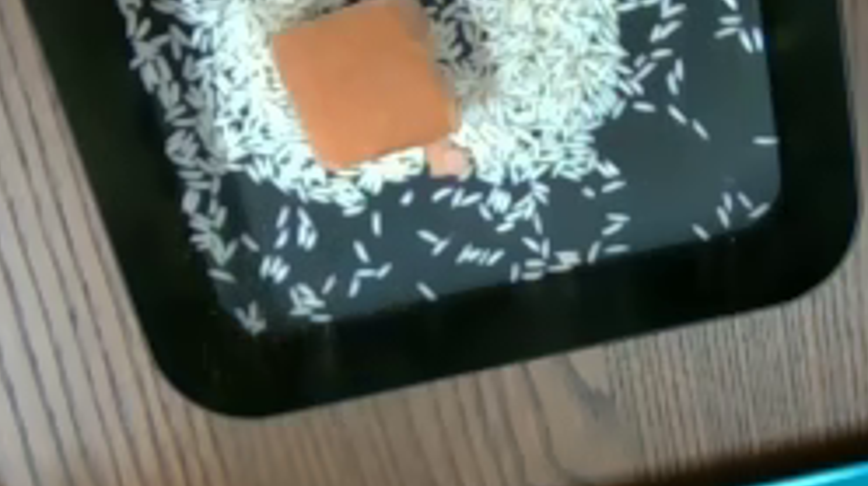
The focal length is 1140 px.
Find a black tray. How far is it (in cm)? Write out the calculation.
Location: (817, 173)
Endpoints: (62, 90), (839, 12)
Size in pixels = √((839 − 62)² + (90 − 12)²) = 781 px
Actual size ≈ 20.3 cm
Depth = focal length × actual size / size in pixels = 1140 × 20.3 / 781 = 29.6 cm
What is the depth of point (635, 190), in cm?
32.4
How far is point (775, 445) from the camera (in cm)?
36.1
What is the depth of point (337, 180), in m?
0.313
